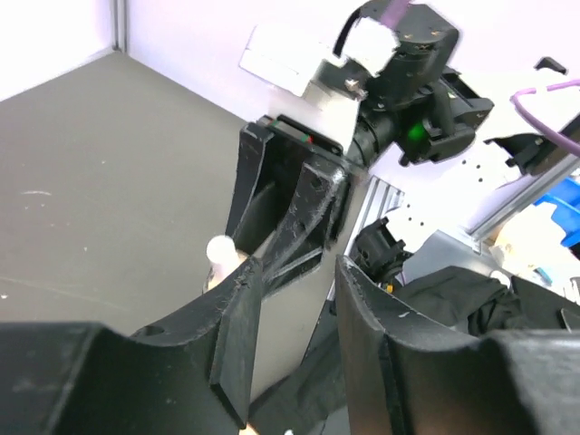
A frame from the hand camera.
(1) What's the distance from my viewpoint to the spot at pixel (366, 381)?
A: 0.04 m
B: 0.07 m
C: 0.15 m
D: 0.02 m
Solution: B
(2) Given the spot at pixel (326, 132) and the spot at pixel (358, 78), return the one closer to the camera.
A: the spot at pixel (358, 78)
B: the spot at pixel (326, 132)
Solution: A
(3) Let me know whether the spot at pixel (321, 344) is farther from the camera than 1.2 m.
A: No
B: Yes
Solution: A
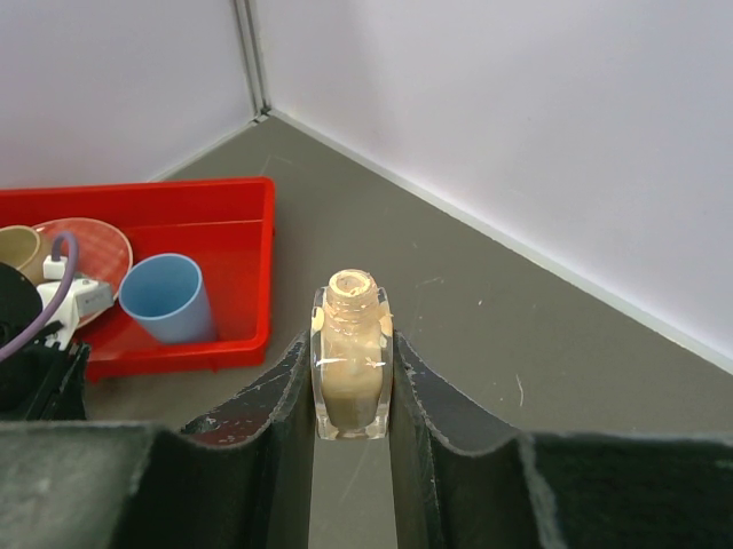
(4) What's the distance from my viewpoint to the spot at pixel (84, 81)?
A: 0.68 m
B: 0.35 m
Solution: A
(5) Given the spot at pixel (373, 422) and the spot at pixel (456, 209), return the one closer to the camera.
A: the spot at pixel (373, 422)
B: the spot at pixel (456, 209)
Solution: A
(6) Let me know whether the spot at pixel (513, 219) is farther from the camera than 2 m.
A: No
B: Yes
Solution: A
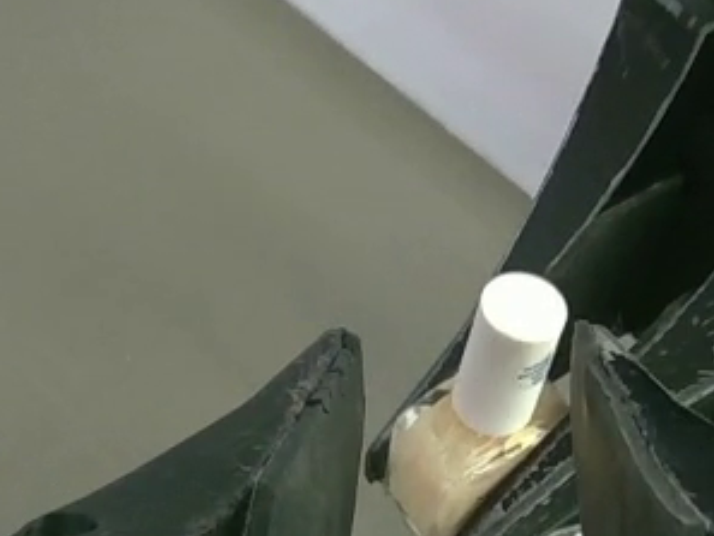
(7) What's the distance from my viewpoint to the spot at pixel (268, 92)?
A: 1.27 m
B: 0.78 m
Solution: B
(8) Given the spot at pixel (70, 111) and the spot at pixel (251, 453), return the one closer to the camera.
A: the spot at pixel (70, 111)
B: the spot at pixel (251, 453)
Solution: B
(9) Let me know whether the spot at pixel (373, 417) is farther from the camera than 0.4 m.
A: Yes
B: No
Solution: A
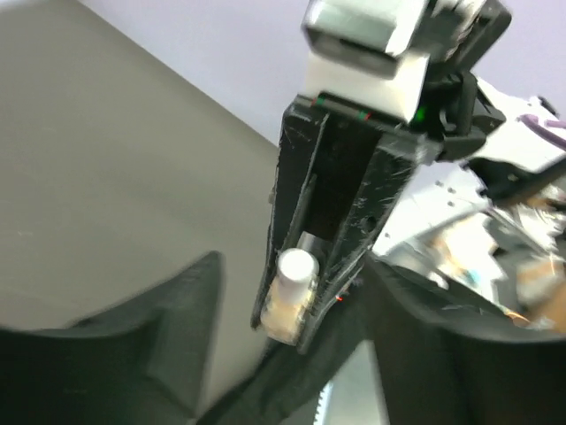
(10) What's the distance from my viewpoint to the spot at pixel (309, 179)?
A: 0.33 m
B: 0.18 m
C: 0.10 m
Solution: B
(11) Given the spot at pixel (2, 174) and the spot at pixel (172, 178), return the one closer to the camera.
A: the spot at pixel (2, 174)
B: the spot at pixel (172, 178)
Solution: A
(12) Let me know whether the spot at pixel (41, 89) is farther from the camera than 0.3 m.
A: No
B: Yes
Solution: B
